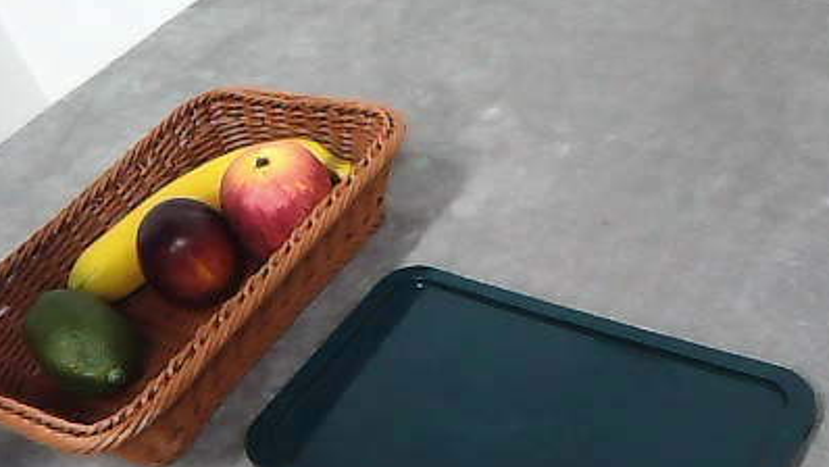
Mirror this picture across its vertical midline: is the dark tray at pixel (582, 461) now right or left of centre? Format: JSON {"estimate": "left"}
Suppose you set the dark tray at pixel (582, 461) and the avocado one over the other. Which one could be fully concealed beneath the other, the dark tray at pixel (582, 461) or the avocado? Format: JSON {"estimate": "the avocado"}
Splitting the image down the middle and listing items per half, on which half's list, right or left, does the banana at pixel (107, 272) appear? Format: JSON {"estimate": "left"}
